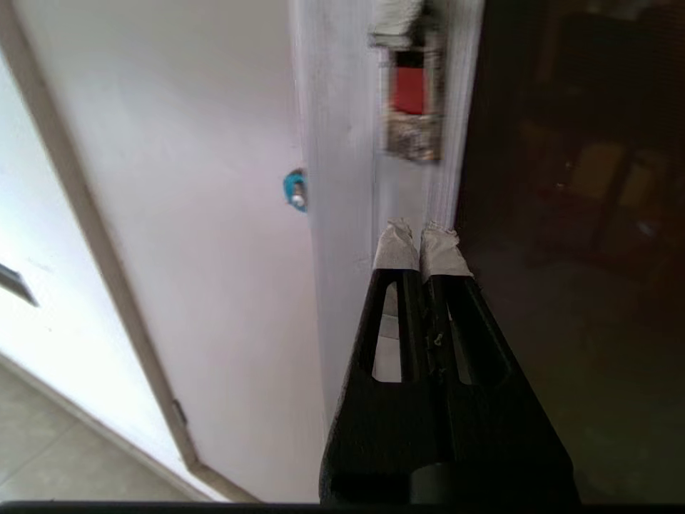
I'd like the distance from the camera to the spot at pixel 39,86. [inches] Its depth is about 28 inches.
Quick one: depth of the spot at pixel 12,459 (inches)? Around 60 inches.
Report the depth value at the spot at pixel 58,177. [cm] I'd say 78 centimeters.
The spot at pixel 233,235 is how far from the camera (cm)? Close to 64 centimeters.
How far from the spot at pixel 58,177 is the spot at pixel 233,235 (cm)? Somewhere around 36 centimeters.
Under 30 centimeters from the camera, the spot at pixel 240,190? No
